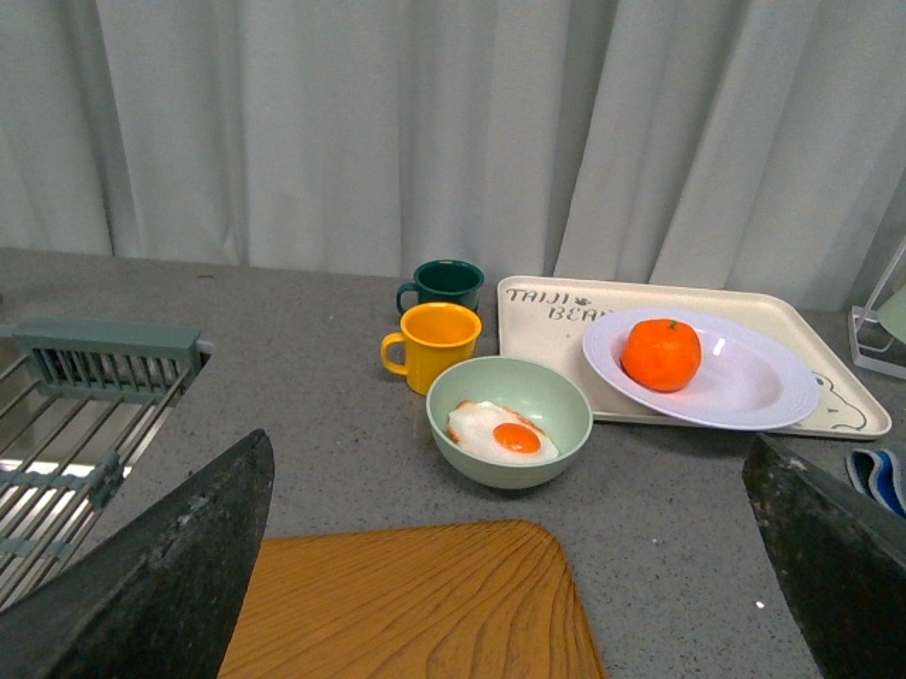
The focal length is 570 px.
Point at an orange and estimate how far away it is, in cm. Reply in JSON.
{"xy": [661, 352], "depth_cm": 53.6}
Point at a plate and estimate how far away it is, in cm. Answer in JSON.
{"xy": [753, 385], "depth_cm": 58.4}
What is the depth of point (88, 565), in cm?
6.6
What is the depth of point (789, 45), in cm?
57.1
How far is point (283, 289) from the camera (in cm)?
71.8
